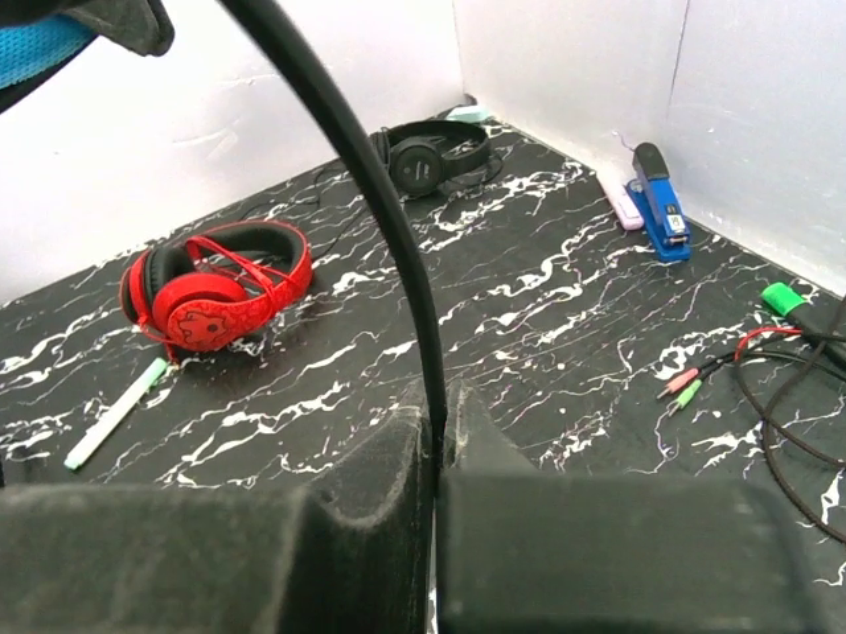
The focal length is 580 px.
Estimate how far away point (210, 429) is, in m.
0.510
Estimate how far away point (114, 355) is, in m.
0.590
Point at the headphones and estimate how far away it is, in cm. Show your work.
Location: (194, 309)
Edge pixels: (127, 317), (310, 259)
Span in pixels = sqrt((310 - 127)^2 + (317 - 259)^2) = 192 px
Physical span ≈ 18.5 cm
Depth = focal length * physical span / span in pixels = 580 * 18.5 / 192 = 55.9 cm
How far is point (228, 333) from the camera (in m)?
0.553
